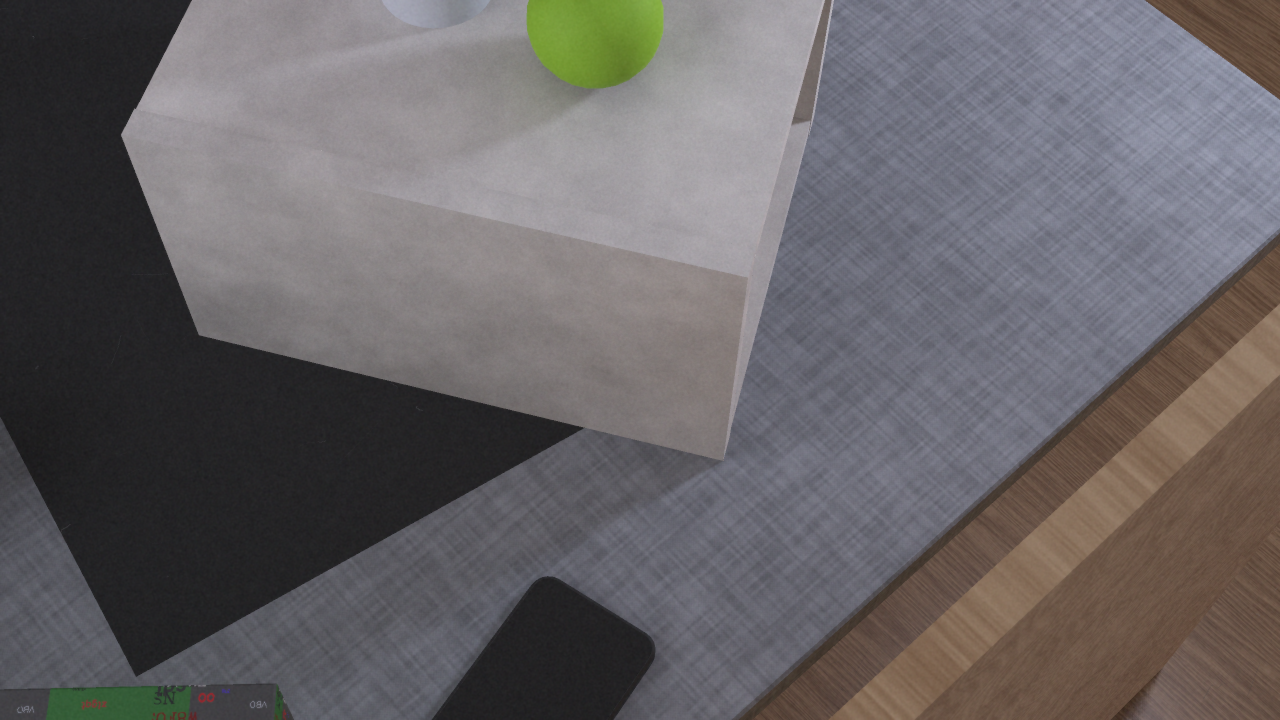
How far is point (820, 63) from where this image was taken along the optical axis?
1.02 metres

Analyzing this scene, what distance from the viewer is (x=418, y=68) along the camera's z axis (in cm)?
86.6

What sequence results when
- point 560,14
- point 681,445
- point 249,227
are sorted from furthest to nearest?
point 681,445
point 249,227
point 560,14

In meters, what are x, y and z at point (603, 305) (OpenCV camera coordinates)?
(-0.018, -0.027, 0.862)

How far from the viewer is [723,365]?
882 mm

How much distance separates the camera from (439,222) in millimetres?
835

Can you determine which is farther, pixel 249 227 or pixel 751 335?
pixel 751 335

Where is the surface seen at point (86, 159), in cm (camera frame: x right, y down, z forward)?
(-34.0, -12.3, 106.6)

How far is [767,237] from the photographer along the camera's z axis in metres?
1.03

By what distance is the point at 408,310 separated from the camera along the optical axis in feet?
3.01

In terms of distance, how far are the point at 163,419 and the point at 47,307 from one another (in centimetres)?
10.7

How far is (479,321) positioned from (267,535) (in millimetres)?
169

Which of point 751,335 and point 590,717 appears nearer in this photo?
point 590,717

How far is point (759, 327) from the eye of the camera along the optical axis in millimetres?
1016

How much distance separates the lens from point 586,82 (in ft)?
2.74

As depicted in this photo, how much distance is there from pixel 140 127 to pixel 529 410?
0.873 feet

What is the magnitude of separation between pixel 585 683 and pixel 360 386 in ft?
0.73

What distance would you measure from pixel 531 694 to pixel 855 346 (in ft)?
0.92

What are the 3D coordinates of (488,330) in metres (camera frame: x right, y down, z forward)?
(-0.080, -0.016, 0.913)

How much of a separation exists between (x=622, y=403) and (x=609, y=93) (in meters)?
0.18

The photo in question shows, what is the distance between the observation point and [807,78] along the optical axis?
1.04 meters

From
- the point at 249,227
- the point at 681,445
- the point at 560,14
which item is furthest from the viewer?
the point at 681,445

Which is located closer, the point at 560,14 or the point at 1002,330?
the point at 560,14
